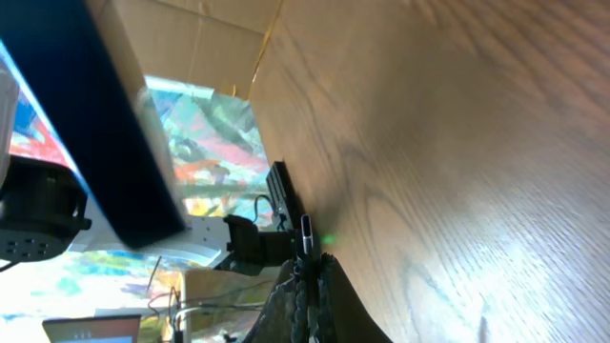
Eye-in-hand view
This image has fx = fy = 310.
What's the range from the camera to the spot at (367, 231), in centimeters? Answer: 43.3 cm
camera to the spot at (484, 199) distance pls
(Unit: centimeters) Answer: 29.3 cm
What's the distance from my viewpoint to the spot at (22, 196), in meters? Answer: 0.311 m
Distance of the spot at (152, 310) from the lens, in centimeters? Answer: 153.6 cm
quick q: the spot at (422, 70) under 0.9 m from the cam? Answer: yep
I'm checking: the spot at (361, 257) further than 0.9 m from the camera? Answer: nope
